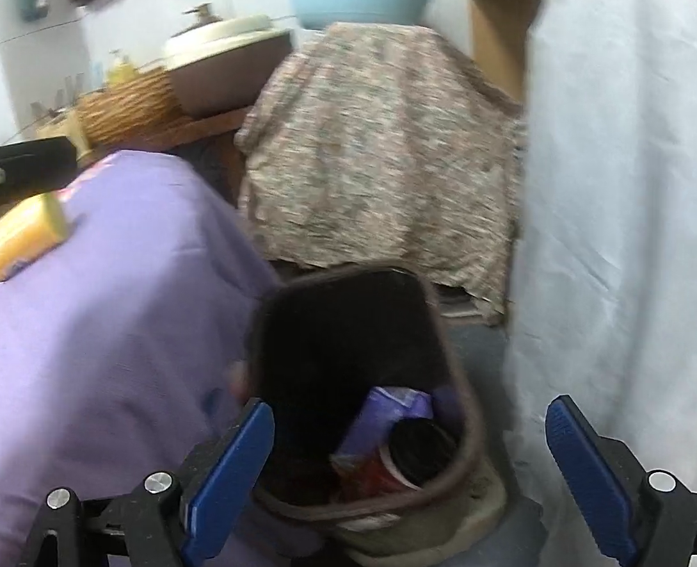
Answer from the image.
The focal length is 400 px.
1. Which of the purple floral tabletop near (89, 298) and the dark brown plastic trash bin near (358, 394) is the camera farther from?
The dark brown plastic trash bin.
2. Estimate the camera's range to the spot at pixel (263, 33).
0.647m.
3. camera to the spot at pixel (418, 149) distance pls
0.711m.
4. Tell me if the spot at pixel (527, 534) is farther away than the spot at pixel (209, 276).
Yep.
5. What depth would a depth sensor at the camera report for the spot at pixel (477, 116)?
0.685m.
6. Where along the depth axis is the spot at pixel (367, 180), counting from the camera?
0.759m.
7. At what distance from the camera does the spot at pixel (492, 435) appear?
0.767m.
